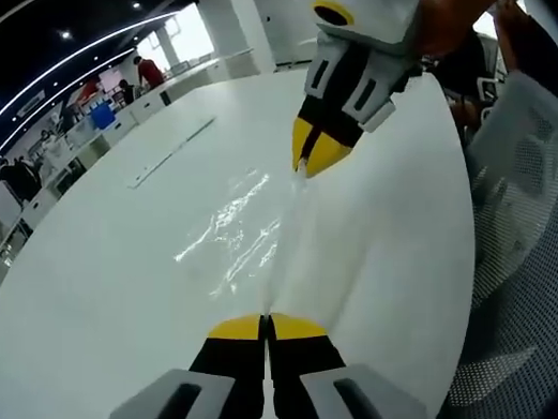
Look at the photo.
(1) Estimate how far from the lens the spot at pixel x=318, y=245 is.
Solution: approximately 233 mm
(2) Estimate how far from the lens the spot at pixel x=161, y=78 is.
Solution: approximately 3250 mm
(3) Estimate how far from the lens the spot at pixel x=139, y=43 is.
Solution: approximately 4559 mm
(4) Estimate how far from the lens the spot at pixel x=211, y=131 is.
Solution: approximately 533 mm
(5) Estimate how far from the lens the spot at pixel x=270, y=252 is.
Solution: approximately 241 mm
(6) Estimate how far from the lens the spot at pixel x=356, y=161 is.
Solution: approximately 313 mm
